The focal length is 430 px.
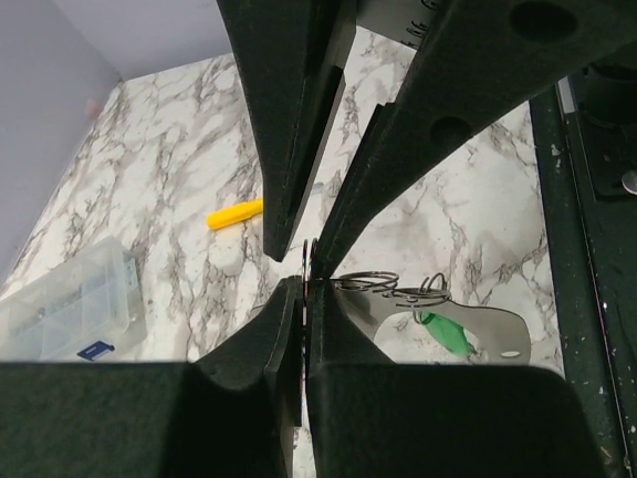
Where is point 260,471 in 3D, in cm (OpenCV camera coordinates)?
(-0.9, 3.6, 6.7)

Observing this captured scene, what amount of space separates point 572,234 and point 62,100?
790mm

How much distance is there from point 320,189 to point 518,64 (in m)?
0.434

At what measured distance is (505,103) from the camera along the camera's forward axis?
0.071 meters

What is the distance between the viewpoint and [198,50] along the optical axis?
776mm

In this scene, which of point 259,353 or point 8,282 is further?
point 8,282

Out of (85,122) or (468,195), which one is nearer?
(468,195)

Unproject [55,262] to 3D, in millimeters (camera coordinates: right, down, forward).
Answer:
(-365, 33, 606)

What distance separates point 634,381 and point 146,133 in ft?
2.273

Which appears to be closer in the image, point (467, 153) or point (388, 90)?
point (467, 153)

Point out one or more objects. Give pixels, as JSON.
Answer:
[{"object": "clear plastic compartment box", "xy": [61, 309]}, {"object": "thin metal keyring", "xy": [304, 261]}, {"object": "green tag", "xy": [446, 335]}]

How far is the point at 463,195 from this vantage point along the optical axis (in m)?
0.421

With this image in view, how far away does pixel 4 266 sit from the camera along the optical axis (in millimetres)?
641

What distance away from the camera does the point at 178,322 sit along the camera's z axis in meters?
0.468

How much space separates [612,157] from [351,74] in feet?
1.101

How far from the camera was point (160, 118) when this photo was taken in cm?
70.4

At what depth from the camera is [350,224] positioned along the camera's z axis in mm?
117

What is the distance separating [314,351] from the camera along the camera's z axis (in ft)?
0.285
